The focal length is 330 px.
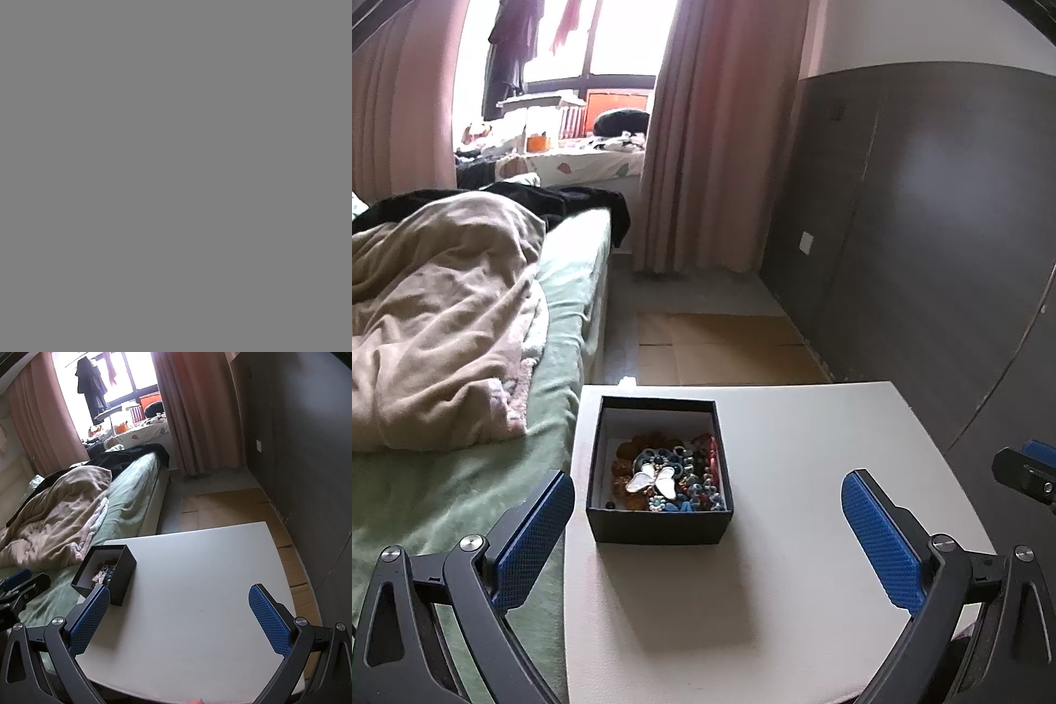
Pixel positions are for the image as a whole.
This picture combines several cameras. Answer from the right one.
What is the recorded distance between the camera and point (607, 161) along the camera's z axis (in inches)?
53.52

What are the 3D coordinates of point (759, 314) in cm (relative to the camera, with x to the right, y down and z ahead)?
(25.0, -17.1, 148.9)

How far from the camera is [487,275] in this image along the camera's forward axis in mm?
441

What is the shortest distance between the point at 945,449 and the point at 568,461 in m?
0.803

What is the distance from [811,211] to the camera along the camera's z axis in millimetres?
1254

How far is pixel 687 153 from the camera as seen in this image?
128.8cm

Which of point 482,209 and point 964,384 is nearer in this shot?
point 482,209

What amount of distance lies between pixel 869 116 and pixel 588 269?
3.422ft

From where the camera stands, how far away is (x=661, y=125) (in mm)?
1190

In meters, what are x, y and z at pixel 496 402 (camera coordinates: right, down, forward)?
(-0.208, 0.047, 0.286)

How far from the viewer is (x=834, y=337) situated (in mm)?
1142

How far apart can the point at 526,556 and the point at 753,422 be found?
0.309 m

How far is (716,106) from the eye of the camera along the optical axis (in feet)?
3.939

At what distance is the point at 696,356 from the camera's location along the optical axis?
117.3 cm

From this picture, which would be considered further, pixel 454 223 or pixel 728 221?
pixel 728 221

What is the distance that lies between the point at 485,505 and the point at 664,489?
167 mm

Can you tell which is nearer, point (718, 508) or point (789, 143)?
point (718, 508)

